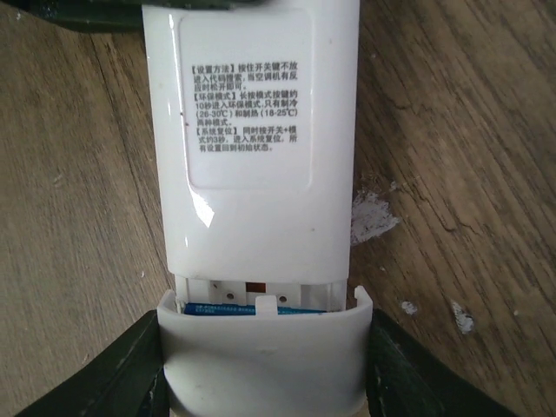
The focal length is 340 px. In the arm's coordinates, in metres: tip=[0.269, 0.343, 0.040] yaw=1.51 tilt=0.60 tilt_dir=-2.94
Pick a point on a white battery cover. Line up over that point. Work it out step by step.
White battery cover: pixel (265, 356)
Spot straight below the gripper: (281, 330)
Gap right in the picture ≈ -0.001 m
Gap up in the picture ≈ -0.003 m
Picture right, in the arm's axes = (cos(yaw), sin(yaw)) = (cos(1.51), sin(1.51)) = (0.061, 0.998)
Picture up, in the arm's axes = (-sin(yaw), cos(yaw)) = (-0.998, 0.061)
Move = gap right × picture right + gap up × picture up = -0.001 × (0.061, 0.998) + (-0.003) × (-0.998, 0.061) = (0.003, -0.001) m
Target = tip + move = (0.269, 0.343) + (0.003, -0.001) = (0.272, 0.342) m
Distance to move = √(0.003² + (-0.001)²) = 0.003 m
Lined up already (within 0.02 m)? 0.003 < 0.02, so yes
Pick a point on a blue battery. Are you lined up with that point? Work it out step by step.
Blue battery: pixel (221, 307)
Spot straight below the gripper: (281, 330)
Gap right in the picture ≈ -0.016 m
Gap up in the picture ≈ 0.006 m
Picture right, in the arm's axes = (cos(yaw), sin(yaw)) = (cos(1.51), sin(1.51)) = (0.061, 0.998)
Picture up, in the arm's axes = (-sin(yaw), cos(yaw)) = (-0.998, 0.061)
Move = gap right × picture right + gap up × picture up = -0.016 × (0.061, 0.998) + 0.006 × (-0.998, 0.061) = (-0.007, -0.016) m
Target = tip + move = (0.269, 0.343) + (-0.007, -0.016) = (0.262, 0.327) m
Distance to move = √((-0.007)² + (-0.016)²) = 0.017 m
Lined up (within 0.02 m)? 0.017 < 0.02, so yes
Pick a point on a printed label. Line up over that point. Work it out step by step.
Printed label: pixel (250, 104)
Spot straight below the gripper: (281, 330)
Gap right in the picture ≈ -0.005 m
Gap up in the picture ≈ 0.058 m
Picture right, in the arm's axes = (cos(yaw), sin(yaw)) = (cos(1.51), sin(1.51)) = (0.061, 0.998)
Picture up, in the arm's axes = (-sin(yaw), cos(yaw)) = (-0.998, 0.061)
Move = gap right × picture right + gap up × picture up = -0.005 × (0.061, 0.998) + 0.058 × (-0.998, 0.061) = (-0.058, -0.001) m
Target = tip + move = (0.269, 0.343) + (-0.058, -0.001) = (0.211, 0.342) m
Distance to move = √((-0.058)² + (-0.001)²) = 0.058 m
Lined up already (within 0.02 m)? 0.058 ≥ 0.02, so no
